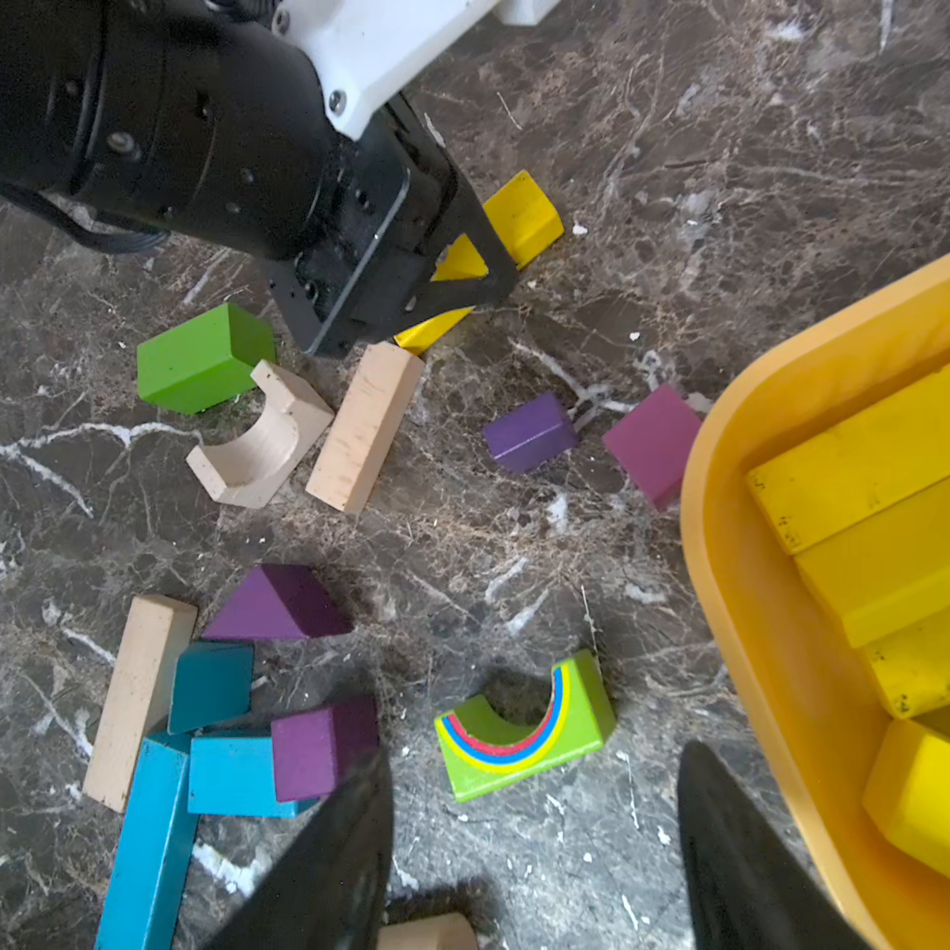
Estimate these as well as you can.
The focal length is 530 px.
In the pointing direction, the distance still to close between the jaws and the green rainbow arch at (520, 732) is 7.5 cm.
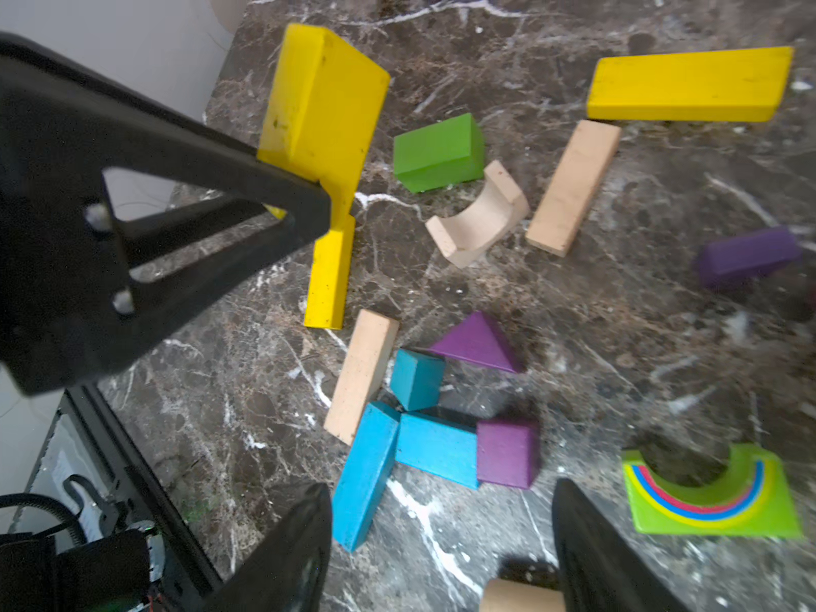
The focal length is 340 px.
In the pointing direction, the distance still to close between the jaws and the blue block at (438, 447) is 9.3 cm.
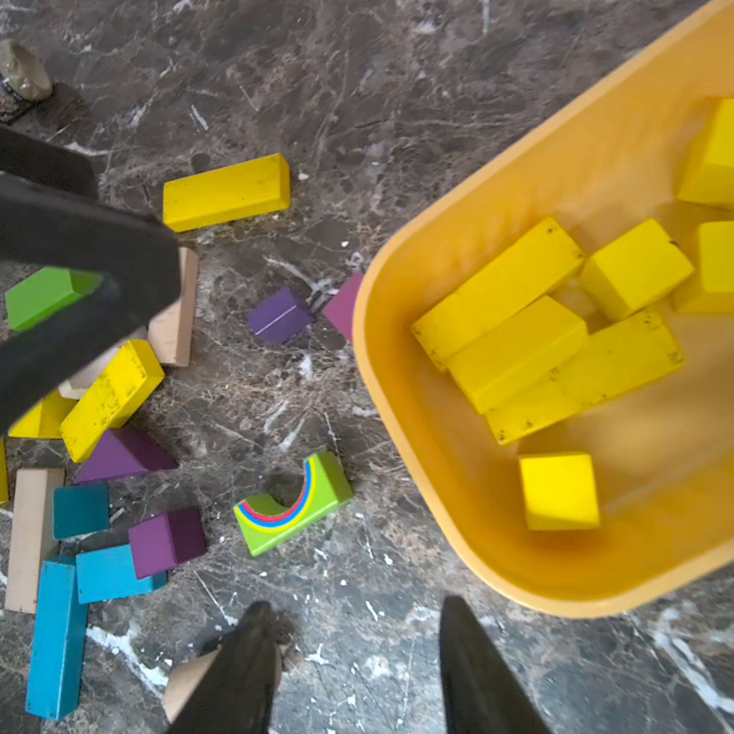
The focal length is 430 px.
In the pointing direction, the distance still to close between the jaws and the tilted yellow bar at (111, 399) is 18.1 cm.
